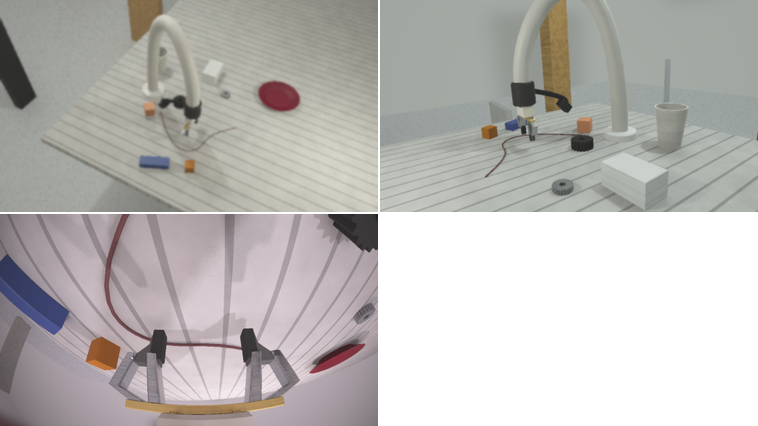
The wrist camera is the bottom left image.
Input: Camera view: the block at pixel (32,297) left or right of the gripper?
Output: Left.
